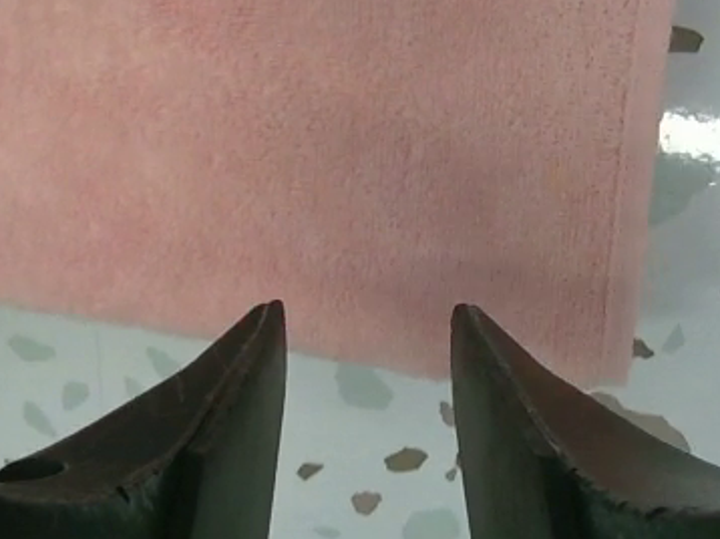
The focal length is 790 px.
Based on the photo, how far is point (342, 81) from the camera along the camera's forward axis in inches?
7.24

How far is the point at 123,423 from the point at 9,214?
0.511ft

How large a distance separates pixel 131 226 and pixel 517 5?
11.8cm

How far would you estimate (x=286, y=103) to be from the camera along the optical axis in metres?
0.19

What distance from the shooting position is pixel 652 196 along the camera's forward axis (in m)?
0.19

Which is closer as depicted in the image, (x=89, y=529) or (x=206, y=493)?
(x=89, y=529)

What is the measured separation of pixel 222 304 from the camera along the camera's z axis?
0.728ft

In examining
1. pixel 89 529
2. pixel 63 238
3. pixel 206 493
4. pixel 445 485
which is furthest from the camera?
pixel 445 485

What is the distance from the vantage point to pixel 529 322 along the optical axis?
0.20 m

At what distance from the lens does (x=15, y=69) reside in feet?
0.67

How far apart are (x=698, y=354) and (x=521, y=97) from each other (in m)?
0.09

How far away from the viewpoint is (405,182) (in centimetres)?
19.0

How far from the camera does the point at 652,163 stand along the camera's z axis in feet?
0.60

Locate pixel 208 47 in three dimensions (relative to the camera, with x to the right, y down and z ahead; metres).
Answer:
(-0.037, -0.054, 0.189)

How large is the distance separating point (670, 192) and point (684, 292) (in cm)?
2.7

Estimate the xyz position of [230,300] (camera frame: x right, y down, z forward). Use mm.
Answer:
(-36, 8, 221)

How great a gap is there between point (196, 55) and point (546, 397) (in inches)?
5.17

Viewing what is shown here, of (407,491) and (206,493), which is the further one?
(407,491)

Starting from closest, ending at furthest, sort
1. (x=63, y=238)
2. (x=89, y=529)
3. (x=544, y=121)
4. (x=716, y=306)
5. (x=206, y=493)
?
(x=89, y=529) → (x=206, y=493) → (x=544, y=121) → (x=716, y=306) → (x=63, y=238)

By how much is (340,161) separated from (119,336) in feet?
0.33

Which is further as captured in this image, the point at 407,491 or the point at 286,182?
the point at 407,491

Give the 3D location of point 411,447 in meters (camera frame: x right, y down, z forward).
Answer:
(0.015, 0.053, 0.241)

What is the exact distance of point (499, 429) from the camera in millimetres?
93
